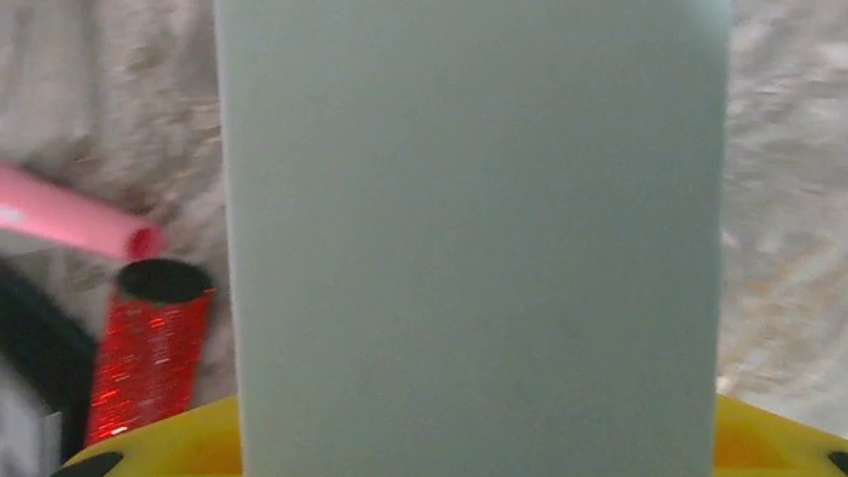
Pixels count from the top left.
Q1. I'm aiming for the pink tube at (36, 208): left or right from here?
A1. Left

Q2. How much does the wrist need to advance for the fingertips to be even with the pink tube?
A2. 6.9 inches

